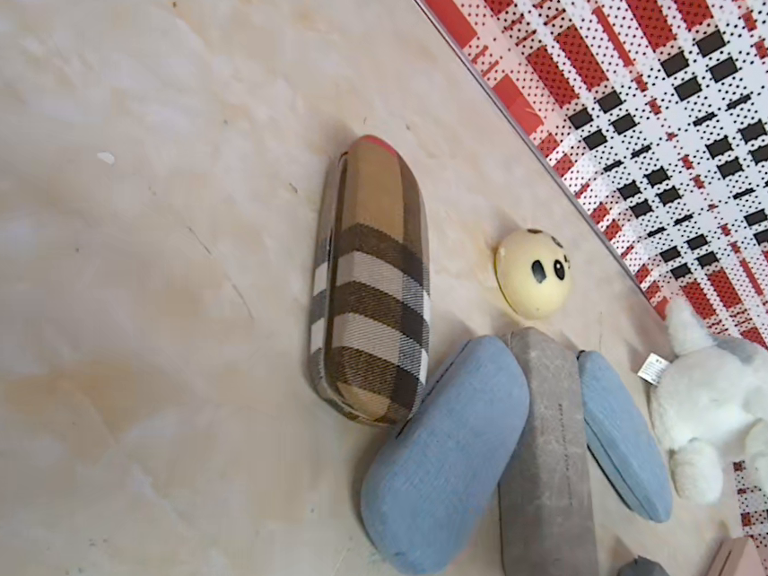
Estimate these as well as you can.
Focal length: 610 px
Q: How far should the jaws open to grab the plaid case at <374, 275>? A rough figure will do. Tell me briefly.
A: The plaid case at <374, 275>: about 60 mm.
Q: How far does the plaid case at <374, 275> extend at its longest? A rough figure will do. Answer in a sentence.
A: It comes to about 153 mm.
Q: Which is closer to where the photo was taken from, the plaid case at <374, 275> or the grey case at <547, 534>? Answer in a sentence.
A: It's the plaid case.
